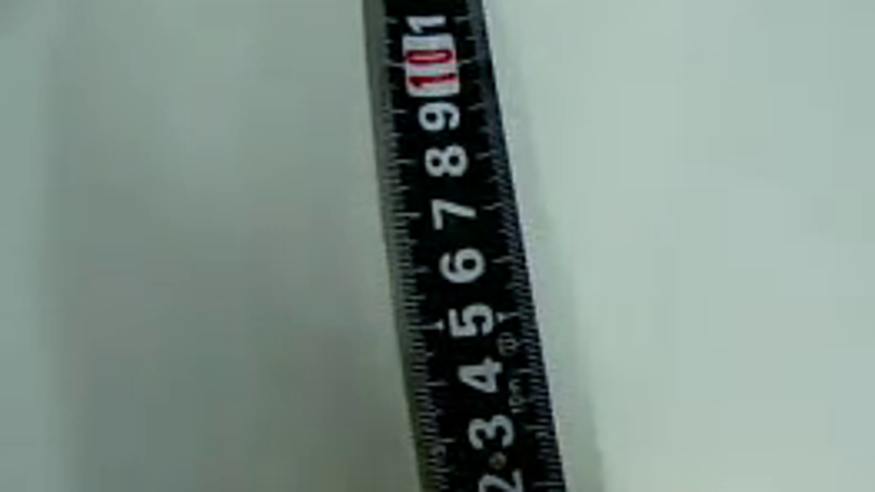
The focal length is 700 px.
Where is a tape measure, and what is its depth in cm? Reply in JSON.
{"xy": [460, 274], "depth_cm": 12.2}
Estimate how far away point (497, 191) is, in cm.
12.6
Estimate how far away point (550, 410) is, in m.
0.118
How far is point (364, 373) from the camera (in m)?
0.132
